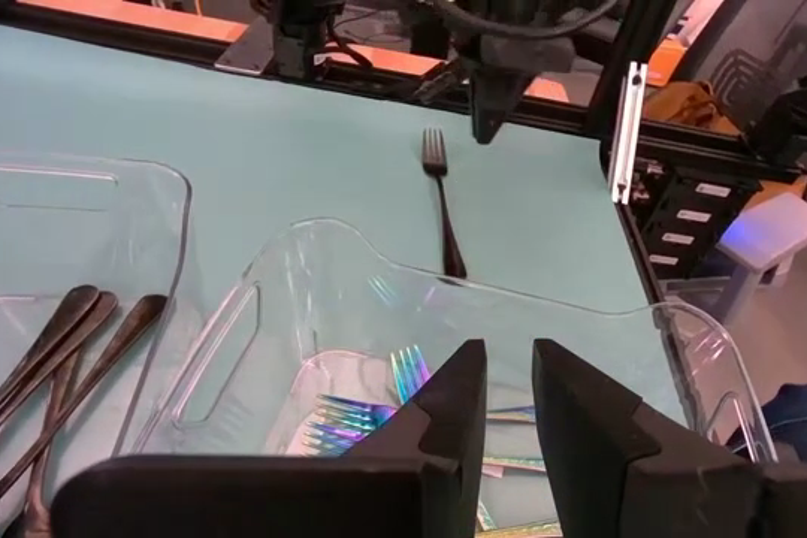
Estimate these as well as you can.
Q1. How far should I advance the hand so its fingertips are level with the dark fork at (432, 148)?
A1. ~16.9 in

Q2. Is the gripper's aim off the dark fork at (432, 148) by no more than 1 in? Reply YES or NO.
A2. NO

